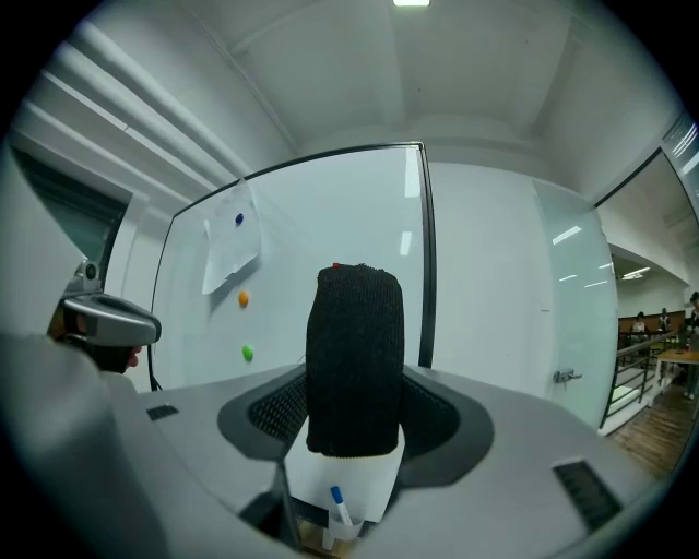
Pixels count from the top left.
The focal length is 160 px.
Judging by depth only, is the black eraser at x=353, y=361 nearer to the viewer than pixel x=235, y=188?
Yes.
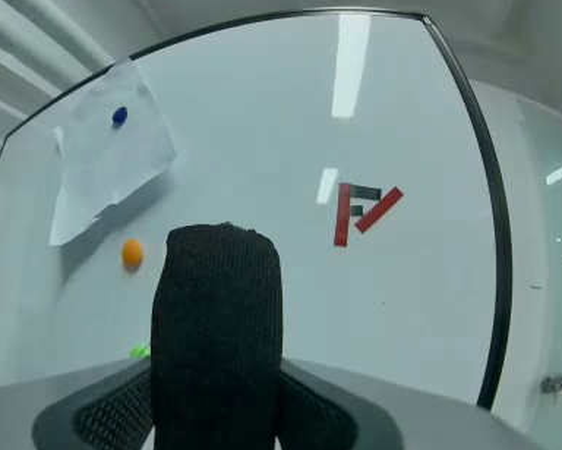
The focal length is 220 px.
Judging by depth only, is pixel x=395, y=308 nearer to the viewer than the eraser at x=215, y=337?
No.
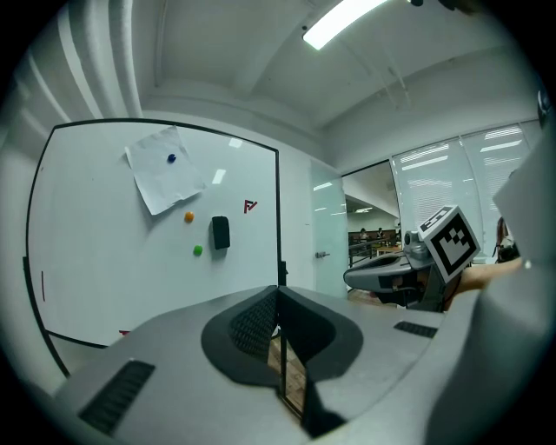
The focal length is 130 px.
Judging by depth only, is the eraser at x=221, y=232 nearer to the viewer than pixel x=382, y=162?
Yes.
